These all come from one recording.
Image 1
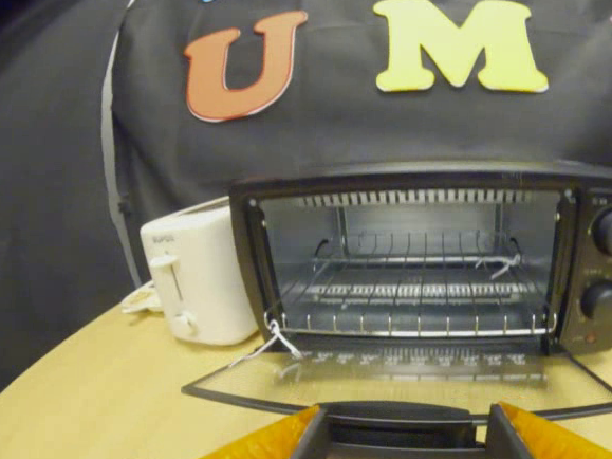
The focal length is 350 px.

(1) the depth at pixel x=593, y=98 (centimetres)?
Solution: 45.7 cm
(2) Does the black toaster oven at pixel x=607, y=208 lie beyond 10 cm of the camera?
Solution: yes
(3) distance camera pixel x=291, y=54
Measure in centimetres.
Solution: 66.9 cm
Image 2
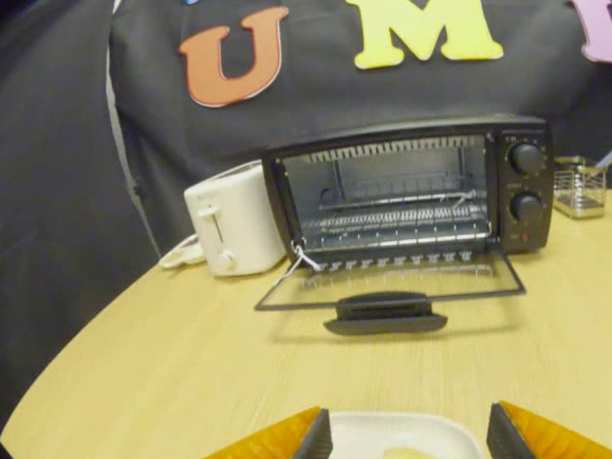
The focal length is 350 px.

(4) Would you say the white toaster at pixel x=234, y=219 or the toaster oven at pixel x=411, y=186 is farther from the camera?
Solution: the toaster oven
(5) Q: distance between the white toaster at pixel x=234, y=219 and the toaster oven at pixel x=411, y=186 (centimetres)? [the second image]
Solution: 28.1 cm
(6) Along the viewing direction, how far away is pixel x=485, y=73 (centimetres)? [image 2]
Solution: 62.1 cm
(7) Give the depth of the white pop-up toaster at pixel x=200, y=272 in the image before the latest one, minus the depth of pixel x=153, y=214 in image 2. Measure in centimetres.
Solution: -66.8 cm
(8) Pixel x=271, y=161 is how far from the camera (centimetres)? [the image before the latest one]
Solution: 69.9 cm
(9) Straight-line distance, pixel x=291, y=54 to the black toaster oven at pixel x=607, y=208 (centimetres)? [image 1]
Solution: 69.9 cm
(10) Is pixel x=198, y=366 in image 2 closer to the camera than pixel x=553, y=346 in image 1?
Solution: no
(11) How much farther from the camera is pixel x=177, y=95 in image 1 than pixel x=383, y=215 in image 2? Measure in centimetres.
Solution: 28.9 cm
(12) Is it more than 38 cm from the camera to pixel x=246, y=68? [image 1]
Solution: yes
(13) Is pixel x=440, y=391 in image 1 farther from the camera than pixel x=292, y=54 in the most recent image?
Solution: no
